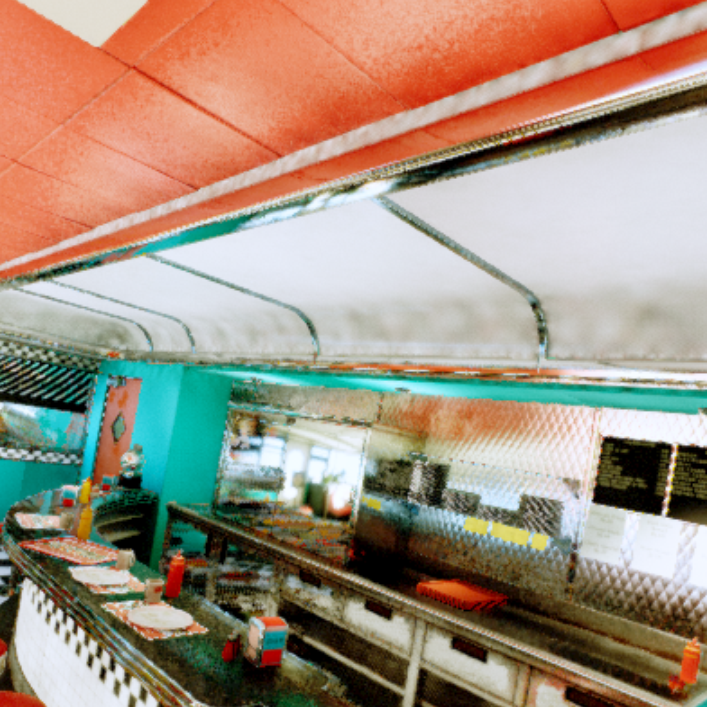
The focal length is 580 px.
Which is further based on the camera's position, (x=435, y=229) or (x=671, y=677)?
(x=671, y=677)

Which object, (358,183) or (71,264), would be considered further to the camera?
(71,264)

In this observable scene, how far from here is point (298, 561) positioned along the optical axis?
4466 millimetres

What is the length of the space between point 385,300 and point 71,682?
2.99 m

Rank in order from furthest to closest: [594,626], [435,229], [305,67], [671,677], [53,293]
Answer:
[53,293], [594,626], [671,677], [435,229], [305,67]

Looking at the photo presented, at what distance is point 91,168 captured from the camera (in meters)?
2.92

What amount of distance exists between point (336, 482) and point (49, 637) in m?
2.31

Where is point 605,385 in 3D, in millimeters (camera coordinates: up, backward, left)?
(-200, -3314, -1403)

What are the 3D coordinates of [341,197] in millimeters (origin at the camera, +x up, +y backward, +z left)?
(569, -2273, 51)

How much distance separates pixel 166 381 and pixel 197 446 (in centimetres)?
87

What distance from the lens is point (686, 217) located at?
2211 mm

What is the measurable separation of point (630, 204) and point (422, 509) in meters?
3.27

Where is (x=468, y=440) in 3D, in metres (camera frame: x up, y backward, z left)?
(-0.74, -4.72, -0.93)

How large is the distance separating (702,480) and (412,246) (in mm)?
2327

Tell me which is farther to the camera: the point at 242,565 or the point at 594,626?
the point at 242,565

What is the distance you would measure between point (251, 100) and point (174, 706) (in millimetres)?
2162

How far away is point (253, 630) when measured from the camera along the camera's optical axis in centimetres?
223

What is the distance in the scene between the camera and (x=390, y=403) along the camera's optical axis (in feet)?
17.6

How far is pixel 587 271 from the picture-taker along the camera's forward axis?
9.48 ft

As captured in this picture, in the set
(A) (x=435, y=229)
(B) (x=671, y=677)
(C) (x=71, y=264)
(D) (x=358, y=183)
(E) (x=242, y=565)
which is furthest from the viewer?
(E) (x=242, y=565)

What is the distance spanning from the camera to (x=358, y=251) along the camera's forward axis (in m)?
3.14

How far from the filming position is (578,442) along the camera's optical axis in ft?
13.5

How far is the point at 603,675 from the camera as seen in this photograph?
2855 millimetres
